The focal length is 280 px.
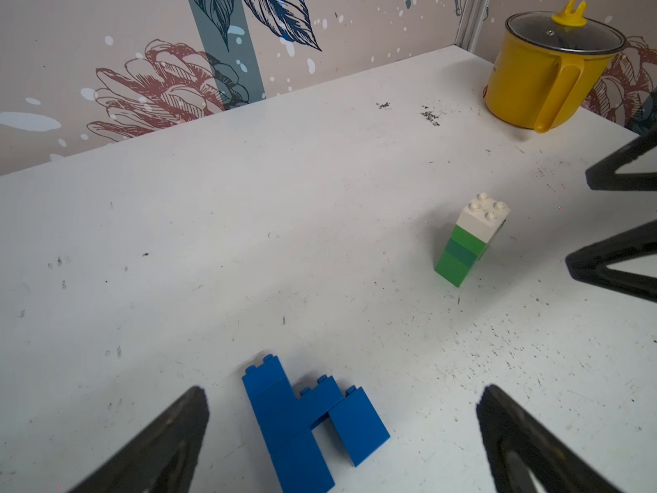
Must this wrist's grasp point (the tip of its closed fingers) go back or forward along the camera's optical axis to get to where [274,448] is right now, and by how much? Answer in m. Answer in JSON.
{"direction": "forward", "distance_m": 0.107}

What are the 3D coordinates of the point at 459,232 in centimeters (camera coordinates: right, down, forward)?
(12.8, -1.3, 26.3)

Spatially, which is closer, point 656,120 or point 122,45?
point 122,45

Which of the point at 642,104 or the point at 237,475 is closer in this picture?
the point at 237,475

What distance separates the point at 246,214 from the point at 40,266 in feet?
0.78

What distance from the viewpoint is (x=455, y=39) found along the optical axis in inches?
28.78

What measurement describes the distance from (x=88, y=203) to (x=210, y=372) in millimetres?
309

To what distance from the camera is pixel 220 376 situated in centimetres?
26.4

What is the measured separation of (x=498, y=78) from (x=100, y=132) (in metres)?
0.69

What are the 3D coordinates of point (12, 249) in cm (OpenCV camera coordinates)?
(-38.4, 0.4, 35.7)

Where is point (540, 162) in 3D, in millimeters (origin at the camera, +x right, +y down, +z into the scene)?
(341, -127, 425)

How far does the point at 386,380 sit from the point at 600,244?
0.19 m

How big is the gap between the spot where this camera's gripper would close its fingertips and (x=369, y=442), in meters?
0.14

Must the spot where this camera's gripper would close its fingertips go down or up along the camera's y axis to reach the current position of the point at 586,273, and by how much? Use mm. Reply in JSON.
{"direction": "up", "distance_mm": 35}

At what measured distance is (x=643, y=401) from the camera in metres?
0.23

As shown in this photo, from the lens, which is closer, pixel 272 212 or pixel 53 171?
pixel 272 212

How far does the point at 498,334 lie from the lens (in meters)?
0.27

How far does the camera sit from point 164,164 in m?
0.45

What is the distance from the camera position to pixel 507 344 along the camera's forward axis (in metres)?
0.27

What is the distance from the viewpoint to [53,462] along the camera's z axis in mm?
233

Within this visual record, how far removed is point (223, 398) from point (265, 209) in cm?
21.7

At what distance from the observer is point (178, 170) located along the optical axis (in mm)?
435

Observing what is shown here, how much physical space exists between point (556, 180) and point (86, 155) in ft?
2.42

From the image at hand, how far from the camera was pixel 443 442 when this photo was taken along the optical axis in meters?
0.23

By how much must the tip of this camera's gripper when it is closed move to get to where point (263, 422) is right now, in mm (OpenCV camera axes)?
(-53, 75, 117)

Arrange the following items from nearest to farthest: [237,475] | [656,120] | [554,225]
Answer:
[237,475] < [554,225] < [656,120]

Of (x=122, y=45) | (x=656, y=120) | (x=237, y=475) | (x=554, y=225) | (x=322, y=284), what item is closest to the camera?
(x=237, y=475)
